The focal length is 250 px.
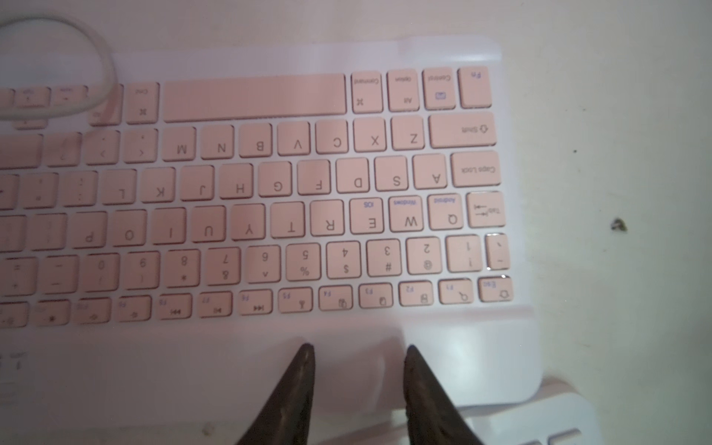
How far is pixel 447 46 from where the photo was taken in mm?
115

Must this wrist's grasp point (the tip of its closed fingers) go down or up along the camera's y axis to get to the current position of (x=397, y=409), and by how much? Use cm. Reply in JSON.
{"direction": "down", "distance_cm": 2.0}

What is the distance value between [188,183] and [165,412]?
0.09m

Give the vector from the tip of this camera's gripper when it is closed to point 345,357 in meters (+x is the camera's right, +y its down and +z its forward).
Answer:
(-0.005, 0.002, 0.005)

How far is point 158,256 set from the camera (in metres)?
0.10

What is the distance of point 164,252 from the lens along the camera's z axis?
10.4 cm

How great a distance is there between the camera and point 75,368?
0.326ft

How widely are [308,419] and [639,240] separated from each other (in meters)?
0.15

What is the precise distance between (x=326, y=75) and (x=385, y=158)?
0.147 ft

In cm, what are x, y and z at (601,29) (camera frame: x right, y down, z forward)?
(11.7, -8.6, 11.9)

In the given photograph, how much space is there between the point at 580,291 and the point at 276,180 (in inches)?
5.40

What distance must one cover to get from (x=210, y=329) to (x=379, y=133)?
4.11 inches

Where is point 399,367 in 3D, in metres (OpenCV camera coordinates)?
(0.017, 0.056, 0.100)

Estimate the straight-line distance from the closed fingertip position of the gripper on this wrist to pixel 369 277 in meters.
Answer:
0.03

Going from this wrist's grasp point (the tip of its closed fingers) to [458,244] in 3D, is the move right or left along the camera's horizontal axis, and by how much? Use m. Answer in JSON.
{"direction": "right", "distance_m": 0.043}

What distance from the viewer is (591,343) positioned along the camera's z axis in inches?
4.05

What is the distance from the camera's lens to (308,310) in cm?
10.1

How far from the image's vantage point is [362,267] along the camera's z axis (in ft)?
0.34

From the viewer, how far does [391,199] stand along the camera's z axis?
0.11 m

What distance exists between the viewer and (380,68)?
11.3 cm

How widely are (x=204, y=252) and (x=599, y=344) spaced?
0.17m

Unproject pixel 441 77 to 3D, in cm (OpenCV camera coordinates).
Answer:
(3.8, -6.0, 11.3)
